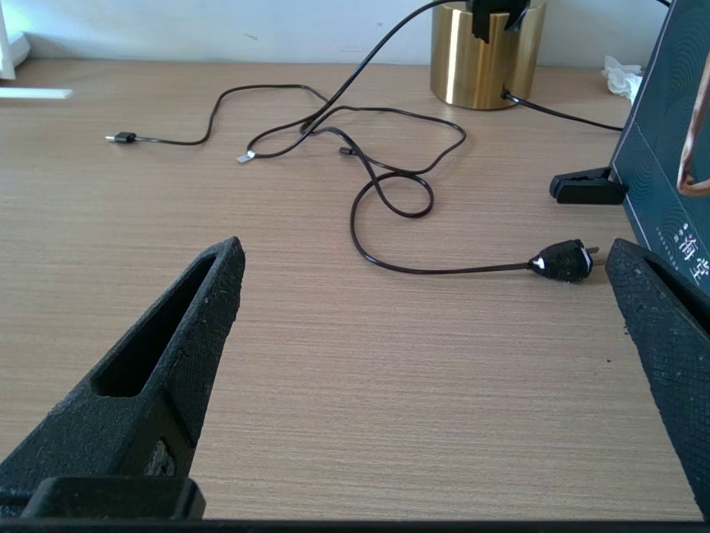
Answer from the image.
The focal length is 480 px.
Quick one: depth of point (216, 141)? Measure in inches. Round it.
20 inches, roughly.

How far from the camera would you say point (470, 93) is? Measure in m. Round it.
0.51 meters from the camera.

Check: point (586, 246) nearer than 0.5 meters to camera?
yes

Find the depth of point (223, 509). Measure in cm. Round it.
I'd say 26 centimeters.

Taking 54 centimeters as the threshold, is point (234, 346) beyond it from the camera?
no

